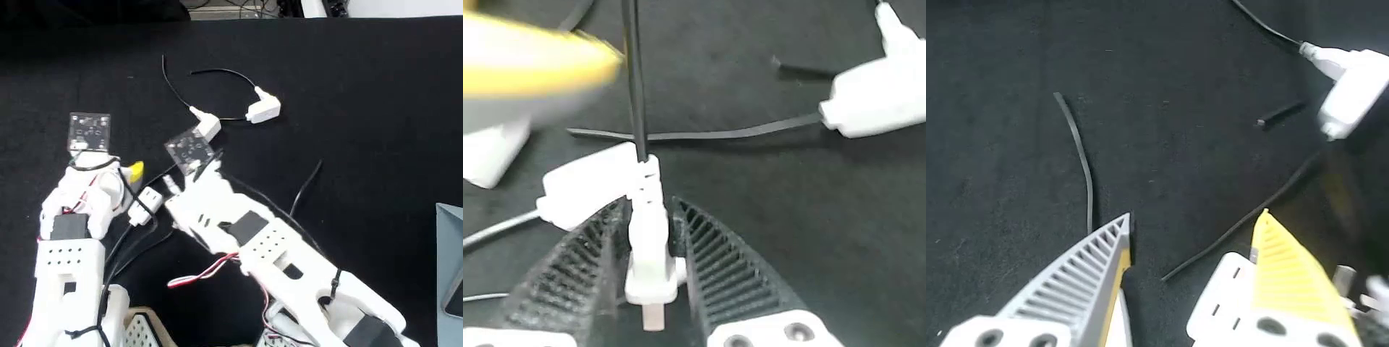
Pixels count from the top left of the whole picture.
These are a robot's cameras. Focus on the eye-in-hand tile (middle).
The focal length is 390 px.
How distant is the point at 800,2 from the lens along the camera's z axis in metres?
0.225

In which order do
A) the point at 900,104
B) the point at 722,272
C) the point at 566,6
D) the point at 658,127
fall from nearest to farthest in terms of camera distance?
the point at 722,272 → the point at 900,104 → the point at 658,127 → the point at 566,6

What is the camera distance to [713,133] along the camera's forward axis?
202 millimetres

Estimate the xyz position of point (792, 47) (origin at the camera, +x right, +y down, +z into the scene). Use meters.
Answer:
(0.055, -0.070, 0.217)

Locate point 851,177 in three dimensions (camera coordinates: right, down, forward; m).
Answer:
(0.078, 0.002, 0.196)

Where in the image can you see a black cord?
(632,63)

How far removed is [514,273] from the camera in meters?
0.190

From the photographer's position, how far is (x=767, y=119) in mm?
206

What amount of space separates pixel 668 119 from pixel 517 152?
8.4cm

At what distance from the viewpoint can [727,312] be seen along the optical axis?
85 millimetres

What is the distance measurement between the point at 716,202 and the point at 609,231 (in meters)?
0.093

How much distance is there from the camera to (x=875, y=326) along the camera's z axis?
17.7cm

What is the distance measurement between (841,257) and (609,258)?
12.5 centimetres

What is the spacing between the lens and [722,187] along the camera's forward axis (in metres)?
0.197

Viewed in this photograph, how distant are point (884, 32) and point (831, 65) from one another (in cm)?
3.1

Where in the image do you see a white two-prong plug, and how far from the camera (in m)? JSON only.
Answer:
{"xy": [647, 253], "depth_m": 0.119}

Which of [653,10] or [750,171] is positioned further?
[653,10]

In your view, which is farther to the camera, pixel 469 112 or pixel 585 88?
pixel 585 88

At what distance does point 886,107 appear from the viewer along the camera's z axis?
0.181 meters
